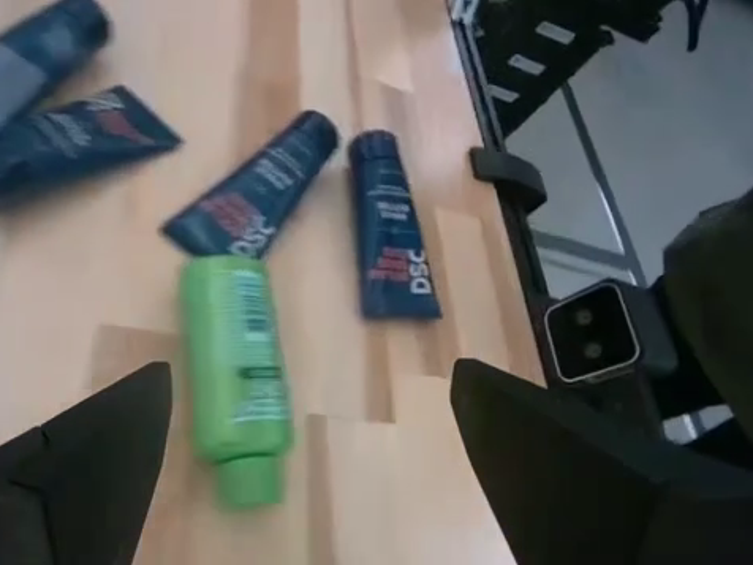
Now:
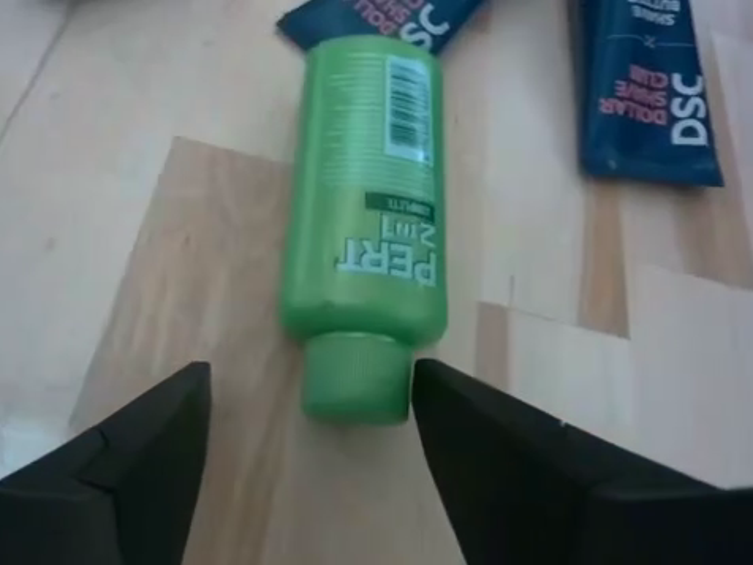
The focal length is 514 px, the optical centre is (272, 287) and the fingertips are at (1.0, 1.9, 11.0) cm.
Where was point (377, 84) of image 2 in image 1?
[233, 292]
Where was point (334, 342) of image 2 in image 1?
[233, 465]
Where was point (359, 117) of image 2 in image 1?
[226, 317]
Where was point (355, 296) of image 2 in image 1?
[241, 436]
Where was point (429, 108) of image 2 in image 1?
[267, 305]
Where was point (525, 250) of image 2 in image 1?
[333, 374]
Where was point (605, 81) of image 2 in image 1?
[371, 258]
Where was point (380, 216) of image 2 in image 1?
[248, 382]
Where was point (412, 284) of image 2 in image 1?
[272, 421]
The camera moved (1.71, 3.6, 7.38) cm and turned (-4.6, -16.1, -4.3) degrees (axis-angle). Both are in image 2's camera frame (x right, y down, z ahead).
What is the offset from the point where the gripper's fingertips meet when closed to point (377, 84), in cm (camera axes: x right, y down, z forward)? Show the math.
Same point in image 1: (233, 292)
Lens distortion: small
With the camera's turn undone = (233, 292) rotated by (4.6, 16.1, 4.3) degrees = (380, 253)
Shift in y = 253 - 84 = 169 px
Pixels from centre = 253 - 287 = -34 px
Depth = (focal length × move down - pixels from centre × move ahead) / shift = (514 × 3.6 - (-34) × 7.38) / 169 = (1850.4 - (-250.92)) / 169 = 2101.32 / 169 = 12.4 cm
Right of the camera = (x - centre x) × depth / focal length = (377 - 272) × 12.4 / 514 = 2.5 cm
Down from the camera = (y - centre y) × depth / focal length = (84 - 287) × 12.4 / 514 = -4.9 cm
From the fingertips = (right, down, depth) - fingertips = (2.5, -4.9, 12.4) - (1.0, 1.9, 11.0) = (1.5, -6.8, 1.4) cm
If I closed now, would that point be between the fingertips? no
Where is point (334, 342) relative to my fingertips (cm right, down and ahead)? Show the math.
Same point in image 1: (233, 465)
Lens distortion: small
With the camera's turn undone = (233, 465) rotated by (4.6, 16.1, 4.3) degrees = (366, 424)
Shift in y = 424 - 342 = 82 px
Pixels from centre = 424 - 287 = 137 px
Depth = (focal length × move down - pixels from centre × move ahead) / shift = (514 × 3.6 - 137 × 7.38) / 82 = (1850.4 - 1011.06) / 82 = 839.34 / 82 = 10.2 cm
Right of the camera = (x - centre x) × depth / focal length = (334 - 272) × 10.2 / 514 = 1.2 cm
Down from the camera = (y - centre y) × depth / focal length = (342 - 287) × 10.2 / 514 = 1.1 cm
From the fingertips = (right, down, depth) - fingertips = (1.2, 1.1, 10.2) - (1.0, 1.9, 11.0) = (0.2, -0.8, -0.8) cm
If I closed now, would that point be between the fingertips? maybe
